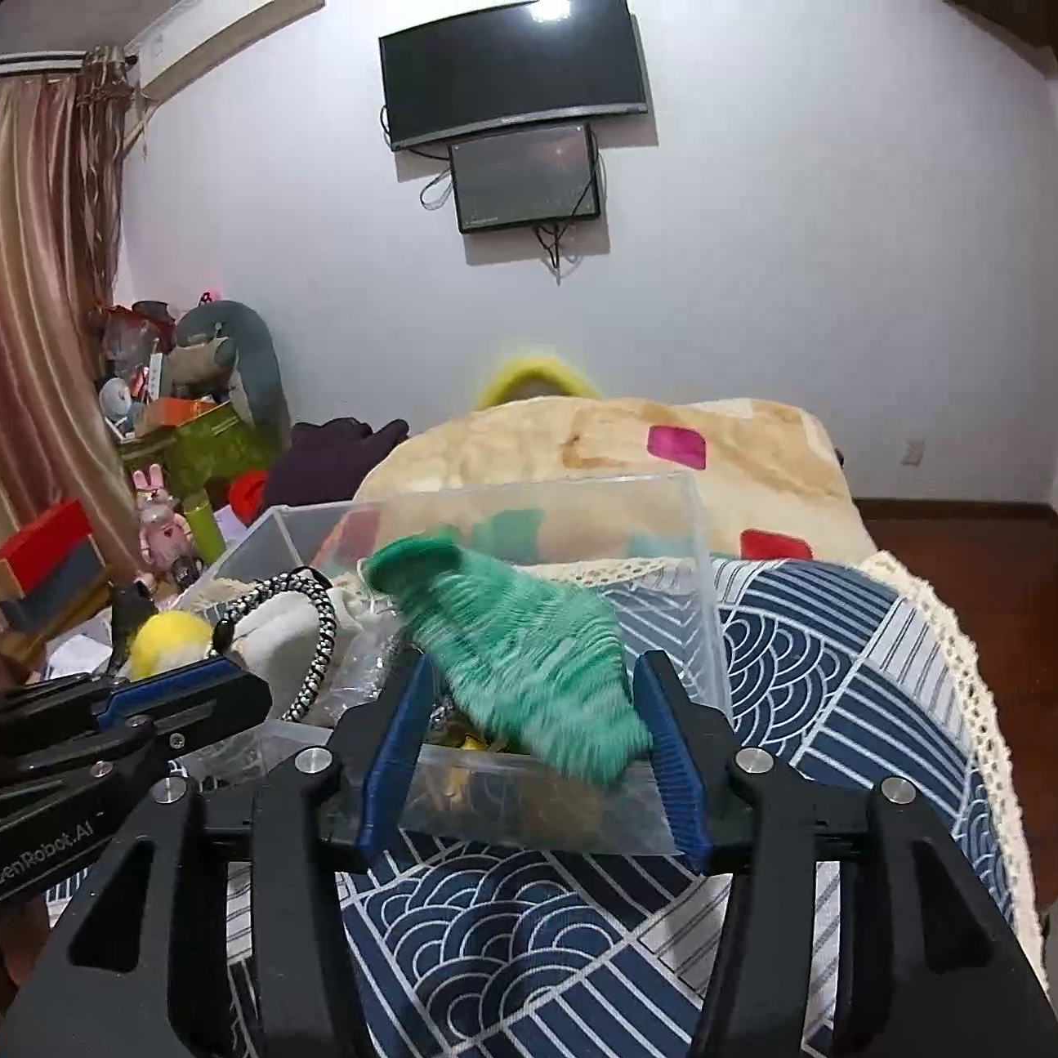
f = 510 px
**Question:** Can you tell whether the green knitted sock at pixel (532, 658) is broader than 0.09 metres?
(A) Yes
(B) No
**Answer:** B

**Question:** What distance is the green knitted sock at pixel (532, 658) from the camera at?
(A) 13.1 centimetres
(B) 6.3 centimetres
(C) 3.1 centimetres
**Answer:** A

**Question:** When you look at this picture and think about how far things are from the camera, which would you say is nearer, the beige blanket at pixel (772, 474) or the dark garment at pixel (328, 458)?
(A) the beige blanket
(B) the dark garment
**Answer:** A

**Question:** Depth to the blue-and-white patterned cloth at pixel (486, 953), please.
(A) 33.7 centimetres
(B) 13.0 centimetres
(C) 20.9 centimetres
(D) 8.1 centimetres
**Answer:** B

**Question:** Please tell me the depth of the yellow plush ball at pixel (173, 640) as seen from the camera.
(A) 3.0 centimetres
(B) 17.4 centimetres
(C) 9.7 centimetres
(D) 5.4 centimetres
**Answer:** B

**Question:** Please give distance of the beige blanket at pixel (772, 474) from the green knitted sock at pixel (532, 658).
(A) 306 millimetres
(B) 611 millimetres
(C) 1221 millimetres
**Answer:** B

